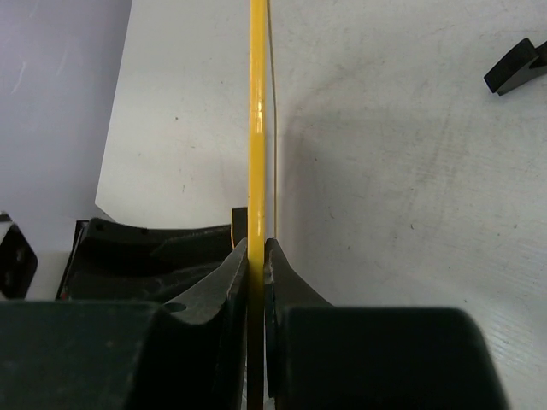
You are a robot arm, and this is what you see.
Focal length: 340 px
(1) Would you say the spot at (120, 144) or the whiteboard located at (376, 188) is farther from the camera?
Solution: the spot at (120, 144)
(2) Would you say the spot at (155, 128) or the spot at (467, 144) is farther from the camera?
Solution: the spot at (155, 128)
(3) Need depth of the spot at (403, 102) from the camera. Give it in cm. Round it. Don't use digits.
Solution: twenty-six centimetres
